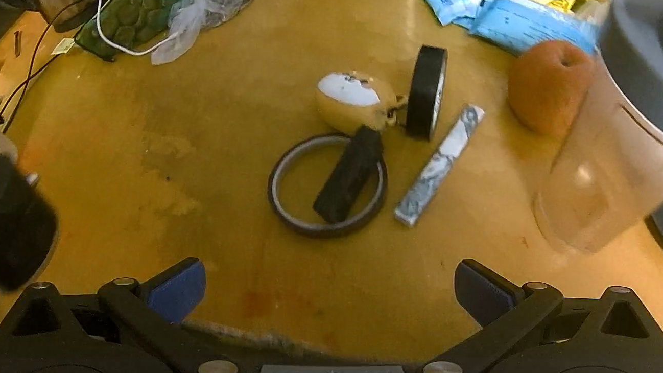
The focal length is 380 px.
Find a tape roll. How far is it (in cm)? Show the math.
Pixel: (431, 64)
Edge pixels: (418, 138), (433, 47)
Span in pixels = sqrt((433 - 418)**2 + (138 - 47)**2) = 92 px
True span ~ 6.6 cm
Distance = focal length * true span / span in pixels = 380 * 6.6 / 92 = 27.3 cm
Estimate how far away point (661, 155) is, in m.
0.12
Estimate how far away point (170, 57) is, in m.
0.41
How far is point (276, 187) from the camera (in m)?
0.29
